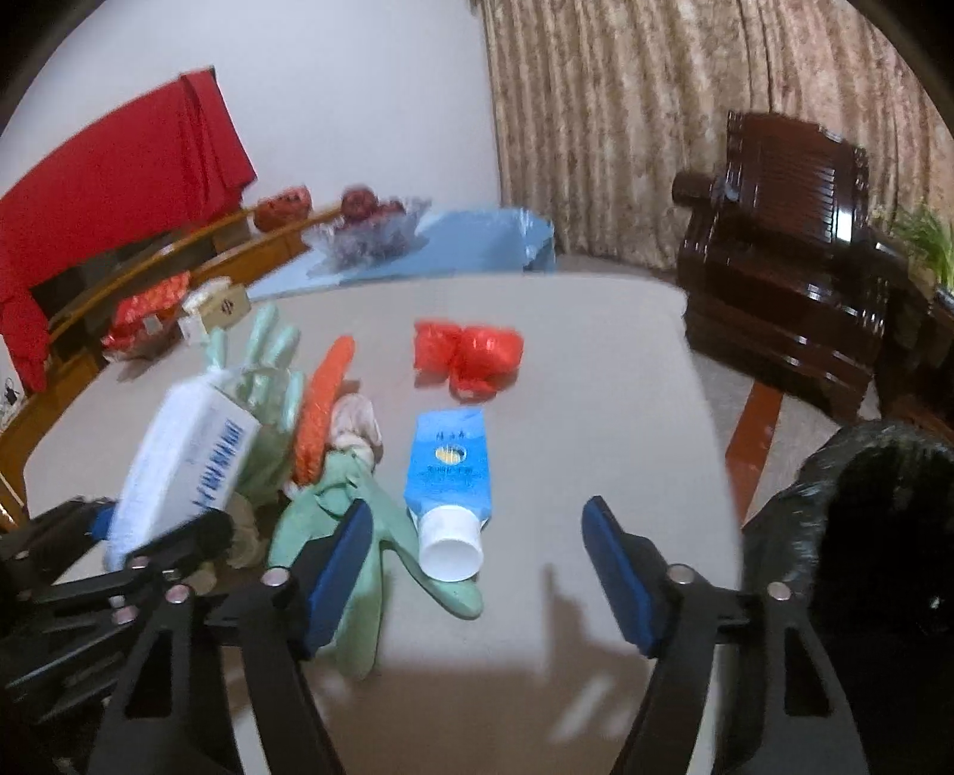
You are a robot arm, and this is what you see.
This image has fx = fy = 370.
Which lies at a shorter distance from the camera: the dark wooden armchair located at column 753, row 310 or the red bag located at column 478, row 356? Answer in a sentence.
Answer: Of the dark wooden armchair located at column 753, row 310 and the red bag located at column 478, row 356, nearest the camera position is the red bag.
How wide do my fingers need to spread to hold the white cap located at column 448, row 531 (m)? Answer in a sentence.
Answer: The white cap located at column 448, row 531 measures 0.025 m across.
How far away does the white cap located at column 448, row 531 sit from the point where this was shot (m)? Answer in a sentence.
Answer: Looking through the camera, the white cap located at column 448, row 531 is about 0.143 m away.
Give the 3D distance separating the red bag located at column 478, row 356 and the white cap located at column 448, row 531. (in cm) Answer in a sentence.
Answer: Going straight from the red bag located at column 478, row 356 to the white cap located at column 448, row 531 covers 14.5 cm.
